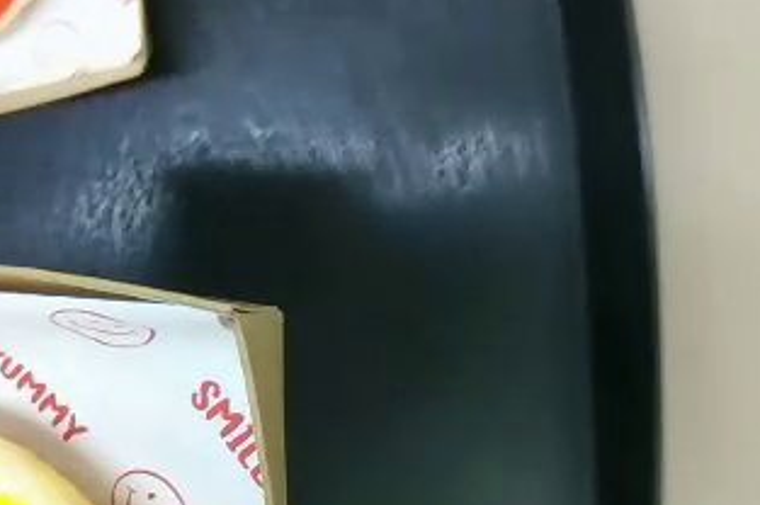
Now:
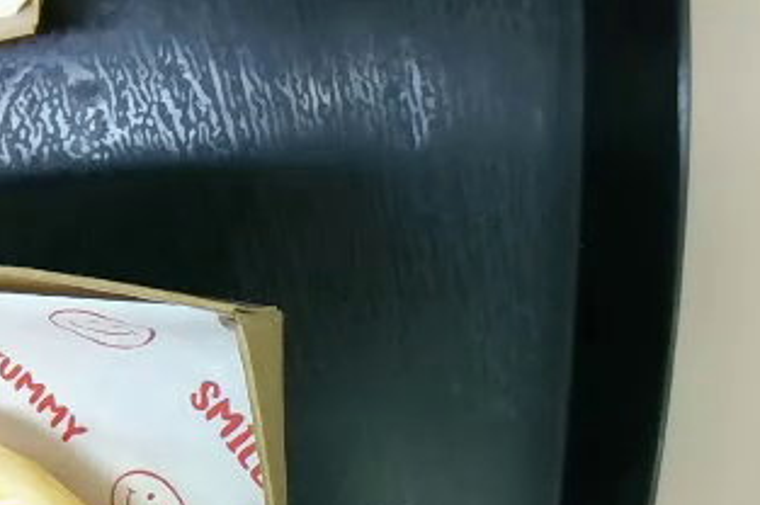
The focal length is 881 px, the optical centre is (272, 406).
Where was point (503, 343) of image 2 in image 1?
[530, 294]
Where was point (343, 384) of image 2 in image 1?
[403, 336]
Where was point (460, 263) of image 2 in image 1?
[486, 230]
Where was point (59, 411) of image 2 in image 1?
moved
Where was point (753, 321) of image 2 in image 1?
[752, 264]
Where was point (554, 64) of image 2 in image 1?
[544, 64]
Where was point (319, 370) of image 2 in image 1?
[382, 325]
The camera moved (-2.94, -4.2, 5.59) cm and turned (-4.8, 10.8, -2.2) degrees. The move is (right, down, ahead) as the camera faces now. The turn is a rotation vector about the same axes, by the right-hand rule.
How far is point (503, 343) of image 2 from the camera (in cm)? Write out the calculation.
Match in image 1: (530, 294)
Lens distortion: too large to triangulate
Depth: about 23.4 cm
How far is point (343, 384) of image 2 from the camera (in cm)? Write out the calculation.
Match in image 1: (403, 336)
Lens distortion: small
With the camera's turn undone = (403, 336) rotated by (4.8, -10.8, 2.2) degrees = (240, 264)
Parallax in y = 264 - 384 = -120 px
Pixels from centre = 264 - 406 = -142 px
Depth = (focal length * move down - pixels from centre * move ahead) / parallax = (881 * (-4.2) - (-142) * 5.59) / (-120) = (-3700.2 - (-793.78)) / (-120) = -2906.42 / (-120) = 24.2 cm
